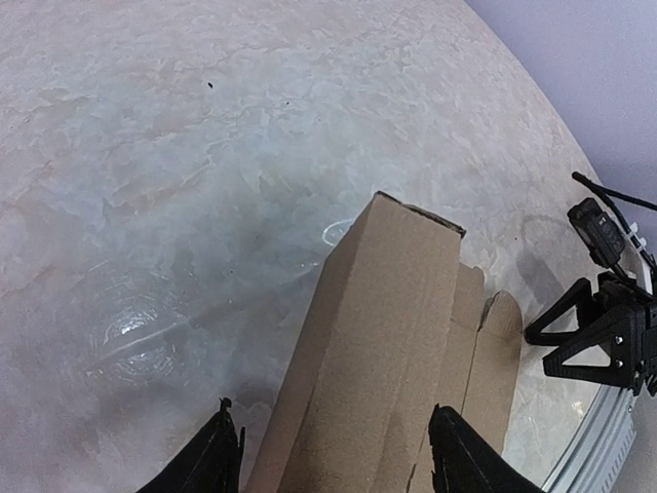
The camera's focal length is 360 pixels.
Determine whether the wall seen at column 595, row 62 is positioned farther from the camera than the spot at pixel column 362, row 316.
Yes
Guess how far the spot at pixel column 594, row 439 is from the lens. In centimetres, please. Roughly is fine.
29
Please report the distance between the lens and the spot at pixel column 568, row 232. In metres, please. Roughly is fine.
0.38
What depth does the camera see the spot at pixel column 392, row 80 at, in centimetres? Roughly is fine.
35
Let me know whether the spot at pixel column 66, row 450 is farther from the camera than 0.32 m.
No
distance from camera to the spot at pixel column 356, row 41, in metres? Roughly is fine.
0.35
